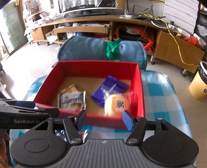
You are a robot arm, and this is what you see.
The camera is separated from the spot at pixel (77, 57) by 31.8 cm.
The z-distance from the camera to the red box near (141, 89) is 21.5 cm.
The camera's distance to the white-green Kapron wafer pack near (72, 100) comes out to 25.7 cm.
